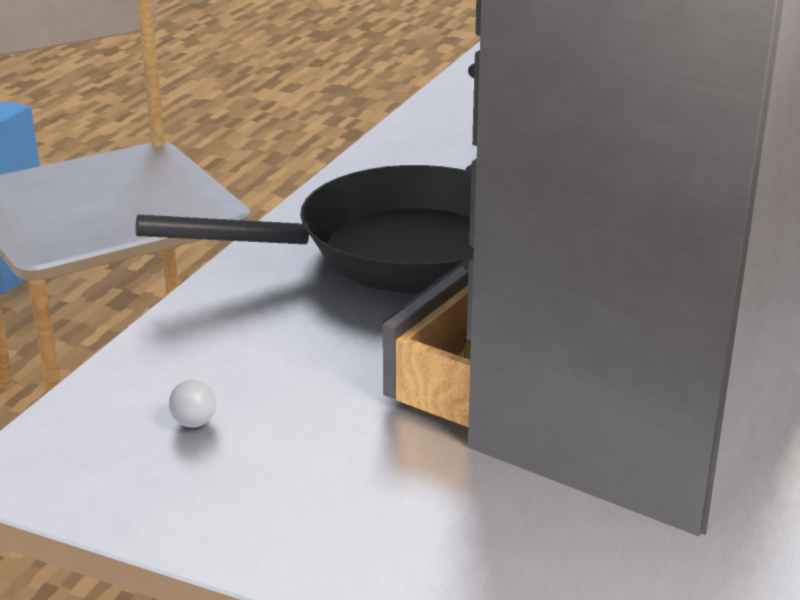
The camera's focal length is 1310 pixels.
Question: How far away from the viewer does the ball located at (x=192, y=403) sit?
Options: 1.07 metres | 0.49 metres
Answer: 1.07 metres

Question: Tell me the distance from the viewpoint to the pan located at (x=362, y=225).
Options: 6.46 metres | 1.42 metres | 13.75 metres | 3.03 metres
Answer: 1.42 metres

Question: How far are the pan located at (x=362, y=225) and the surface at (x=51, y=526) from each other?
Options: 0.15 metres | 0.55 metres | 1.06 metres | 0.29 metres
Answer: 0.55 metres

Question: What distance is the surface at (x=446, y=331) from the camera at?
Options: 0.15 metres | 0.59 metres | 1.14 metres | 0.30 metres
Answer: 1.14 metres

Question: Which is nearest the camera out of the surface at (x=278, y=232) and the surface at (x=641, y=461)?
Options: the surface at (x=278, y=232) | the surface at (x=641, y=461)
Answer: the surface at (x=641, y=461)

